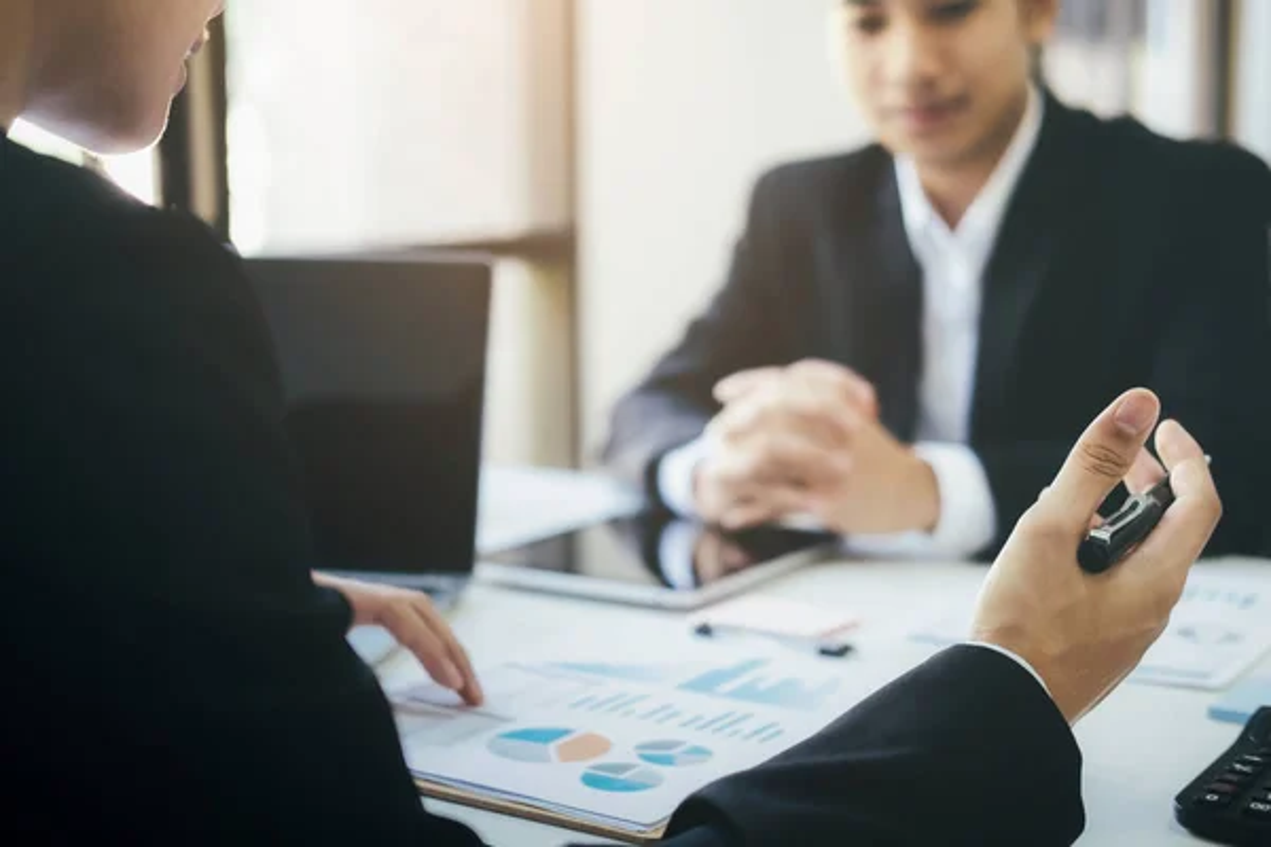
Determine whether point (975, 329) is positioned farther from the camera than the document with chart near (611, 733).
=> yes
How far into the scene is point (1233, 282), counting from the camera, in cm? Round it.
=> roughly 159 cm
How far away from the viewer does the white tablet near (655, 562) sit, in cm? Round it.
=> roughly 152 cm
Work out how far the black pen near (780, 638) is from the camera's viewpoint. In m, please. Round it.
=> roughly 1.34 m
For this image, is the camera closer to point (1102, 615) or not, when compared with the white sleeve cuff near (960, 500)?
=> yes
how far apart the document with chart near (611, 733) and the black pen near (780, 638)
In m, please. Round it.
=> roughly 0.19 m
